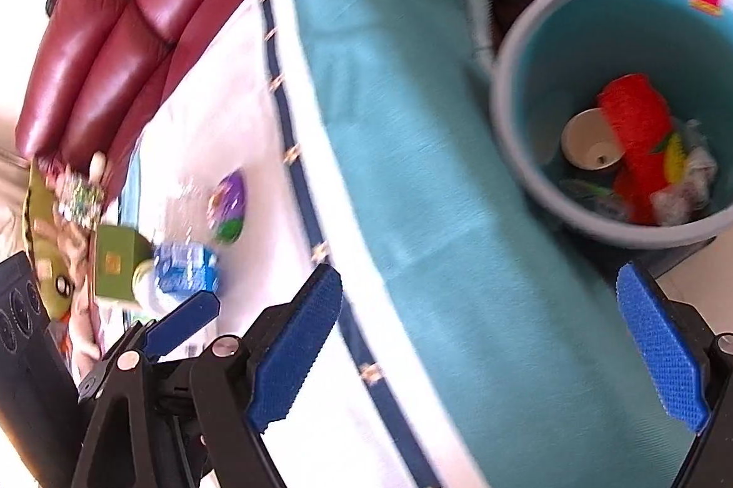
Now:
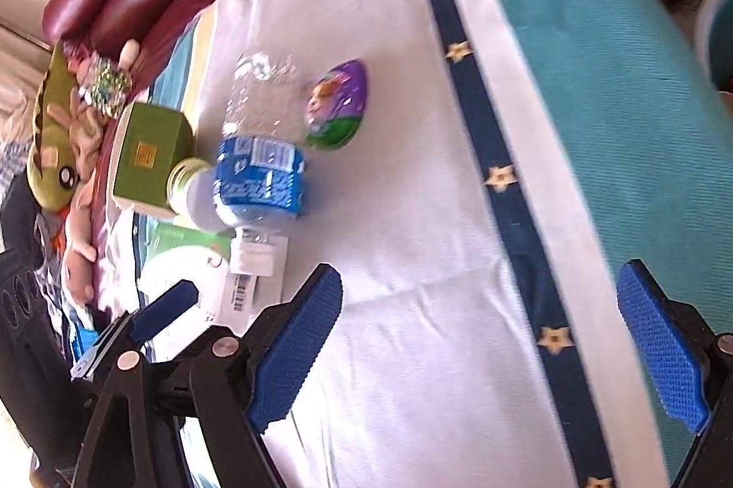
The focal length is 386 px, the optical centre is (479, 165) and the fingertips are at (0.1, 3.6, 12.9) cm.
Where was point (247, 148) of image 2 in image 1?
[169, 253]
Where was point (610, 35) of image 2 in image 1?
[385, 117]
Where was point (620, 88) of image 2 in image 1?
[392, 164]
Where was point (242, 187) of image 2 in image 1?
[170, 281]
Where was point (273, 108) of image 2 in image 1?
[184, 220]
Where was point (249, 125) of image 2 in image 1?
[169, 235]
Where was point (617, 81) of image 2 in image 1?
[390, 158]
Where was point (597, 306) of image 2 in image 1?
[396, 344]
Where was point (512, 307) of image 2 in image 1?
[341, 350]
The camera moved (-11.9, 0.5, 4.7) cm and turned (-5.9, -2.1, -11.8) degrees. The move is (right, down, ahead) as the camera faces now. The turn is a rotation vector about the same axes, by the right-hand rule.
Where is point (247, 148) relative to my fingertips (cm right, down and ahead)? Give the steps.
Match in image 1: (169, 253)
Lens distortion: too large to triangulate
Estimated depth ≈ 21.0 cm
Right of the camera ≈ -14.6 cm
Down from the camera ≈ -1.0 cm
From the fingertips = (right, down, depth) - fingertips = (-14.6, -1.0, 21.0) - (0.1, 3.6, 12.9) = (-14.7, -4.6, 8.1) cm
If I closed now, would that point be between the fingertips? no
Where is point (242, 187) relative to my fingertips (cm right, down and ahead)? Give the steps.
Match in image 1: (170, 281)
Lens distortion: too large to triangulate
Estimated depth ≈ 20.5 cm
Right of the camera ≈ -14.6 cm
Down from the camera ≈ 1.4 cm
From the fingertips = (right, down, depth) - fingertips = (-14.6, 1.4, 20.5) - (0.1, 3.6, 12.9) = (-14.7, -2.2, 7.6) cm
If I closed now, would that point be between the fingertips? no
